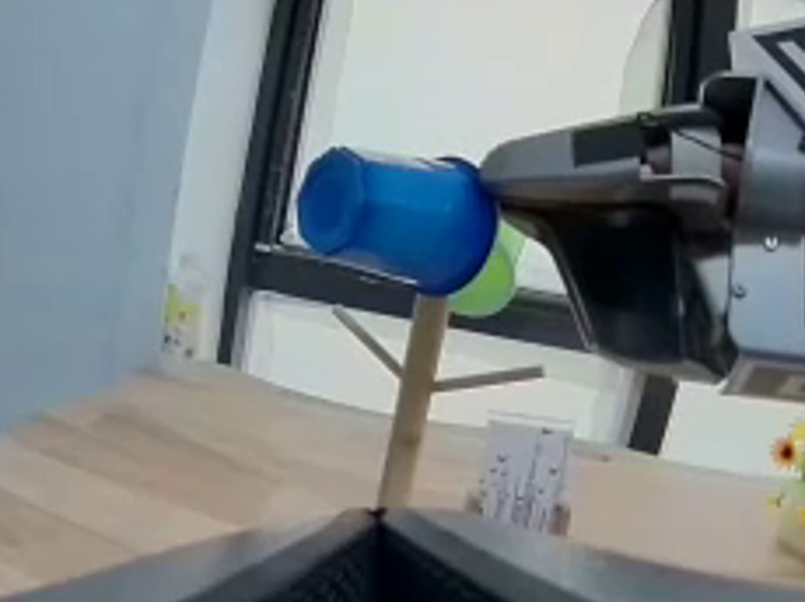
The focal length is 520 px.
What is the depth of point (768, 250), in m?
0.17
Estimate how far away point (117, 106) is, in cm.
89.4
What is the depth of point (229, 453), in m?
0.60
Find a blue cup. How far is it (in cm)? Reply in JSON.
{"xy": [404, 218], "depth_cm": 22.9}
